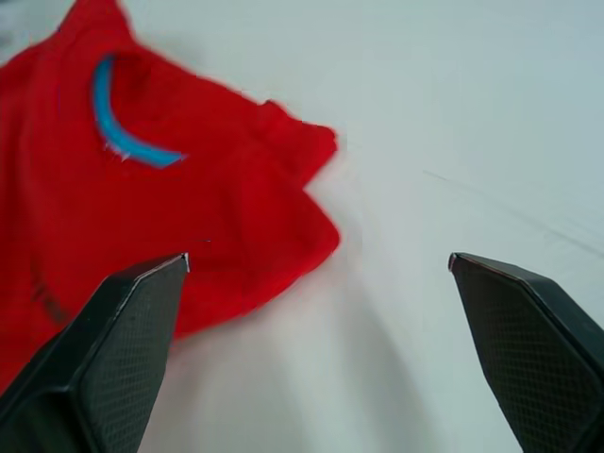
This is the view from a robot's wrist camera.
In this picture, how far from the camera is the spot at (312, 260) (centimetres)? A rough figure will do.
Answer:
15 centimetres
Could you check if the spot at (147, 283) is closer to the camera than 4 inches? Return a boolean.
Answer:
true
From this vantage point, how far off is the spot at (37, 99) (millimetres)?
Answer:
188 millimetres
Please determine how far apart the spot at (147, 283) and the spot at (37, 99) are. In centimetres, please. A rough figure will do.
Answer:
17 centimetres
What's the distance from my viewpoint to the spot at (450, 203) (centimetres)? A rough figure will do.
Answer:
17 centimetres
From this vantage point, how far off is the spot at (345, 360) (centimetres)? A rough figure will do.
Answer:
14 centimetres
